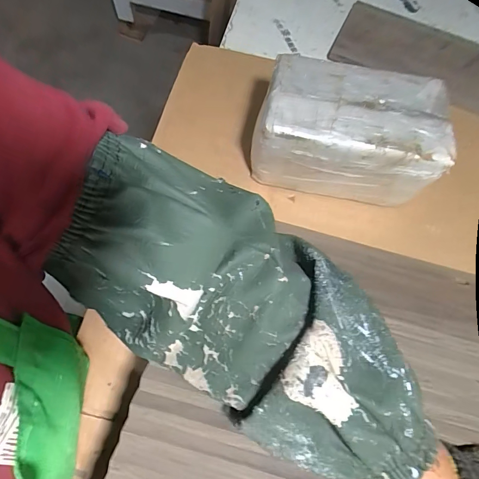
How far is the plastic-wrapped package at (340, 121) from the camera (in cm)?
43.9
